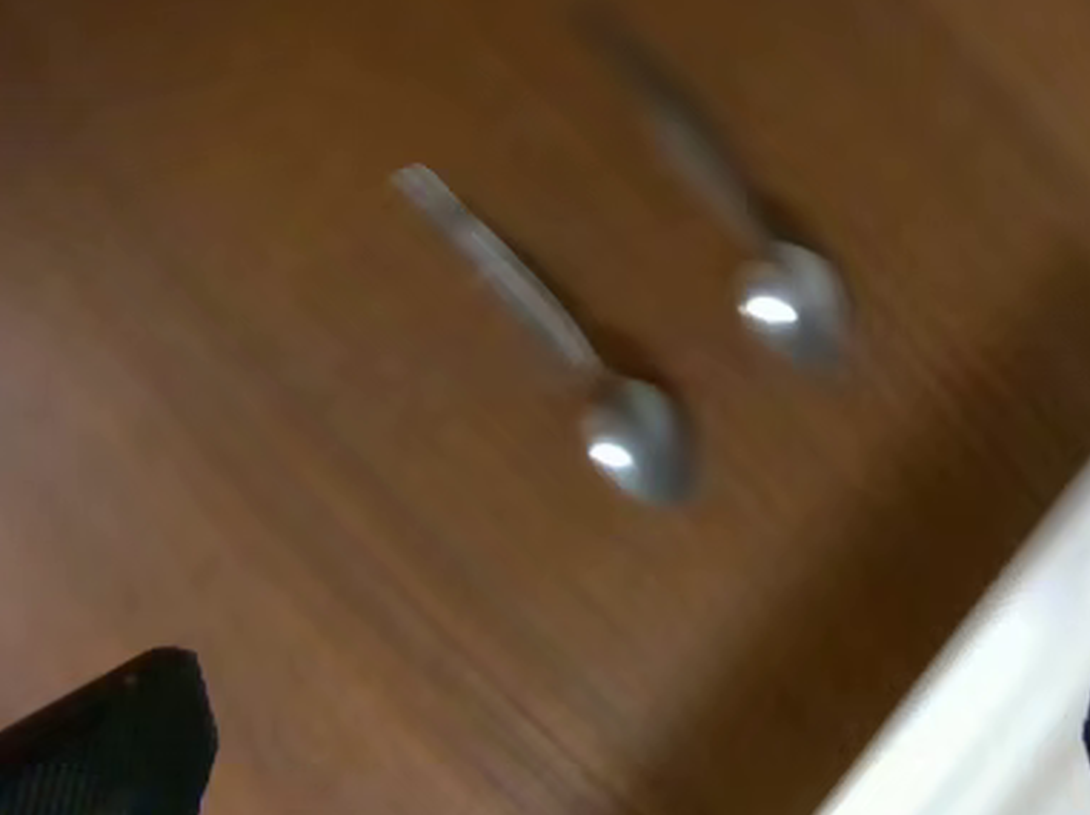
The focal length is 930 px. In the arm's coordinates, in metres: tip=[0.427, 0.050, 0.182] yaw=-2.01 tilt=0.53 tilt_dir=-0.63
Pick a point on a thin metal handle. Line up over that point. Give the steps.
Thin metal handle: at (530, 301)
Where the gripper would land: (586, 512)
Error right in the picture: about -0.018 m
Error up in the picture: about 0.066 m
Picture right, in the arm's axes = (cos(yaw), sin(yaw)) = (cos(-2.01), sin(-2.01)) = (-0.425, -0.905)
Picture up, in the arm's axes = (-sin(yaw), cos(yaw)) = (0.905, -0.425)
Move = error right * picture right + error up * picture up = -0.018 * (-0.425, -0.905) + 0.066 * (0.905, -0.425) = (0.067, -0.012) m
Target = tip + move = (0.427, 0.050) + (0.067, -0.012) = (0.494, 0.038) m
Length of the move = sqrt(0.067^2 + (-0.012)^2) = 0.068 m
Lined up before the move (within 0.02 m)? 0.068 >= 0.02, so no
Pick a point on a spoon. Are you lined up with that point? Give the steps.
Spoon: at (633, 430)
Where the gripper would land: (586, 512)
Error right in the picture: about 0.014 m
Error up in the picture: about 0.026 m
Picture right, in the arm's axes = (cos(yaw), sin(yaw)) = (cos(-2.01), sin(-2.01)) = (-0.425, -0.905)
Picture up, in the arm's axes = (-sin(yaw), cos(yaw)) = (0.905, -0.425)
Move = error right * picture right + error up * picture up = 0.014 * (-0.425, -0.905) + 0.026 * (0.905, -0.425) = (0.018, -0.024) m
Target = tip + move = (0.427, 0.050) + (0.018, -0.024) = (0.445, 0.026) m
Length of the move = sqrt(0.018^2 + (-0.024)^2) = 0.030 m
Lined up (within 0.02 m)? 0.030 >= 0.02, so no
